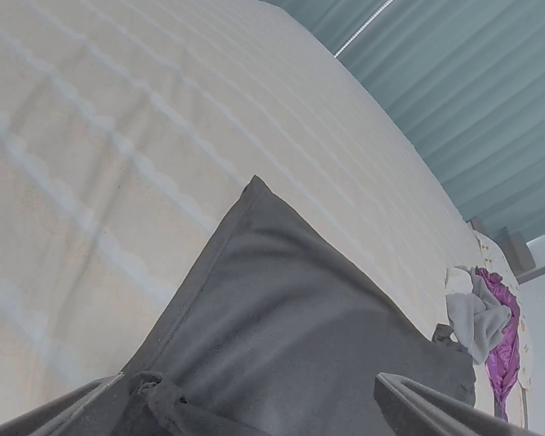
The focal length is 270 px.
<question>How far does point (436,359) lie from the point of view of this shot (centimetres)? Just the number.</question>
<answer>37.2</answer>
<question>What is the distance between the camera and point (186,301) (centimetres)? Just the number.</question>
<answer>18.4</answer>
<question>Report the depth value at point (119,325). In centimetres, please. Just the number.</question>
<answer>14.9</answer>
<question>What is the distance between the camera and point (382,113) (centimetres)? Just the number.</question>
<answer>113.0</answer>
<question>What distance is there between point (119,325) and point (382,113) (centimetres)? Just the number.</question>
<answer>126.0</answer>
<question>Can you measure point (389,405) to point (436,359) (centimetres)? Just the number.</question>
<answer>41.2</answer>
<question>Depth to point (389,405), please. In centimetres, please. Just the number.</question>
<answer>7.5</answer>
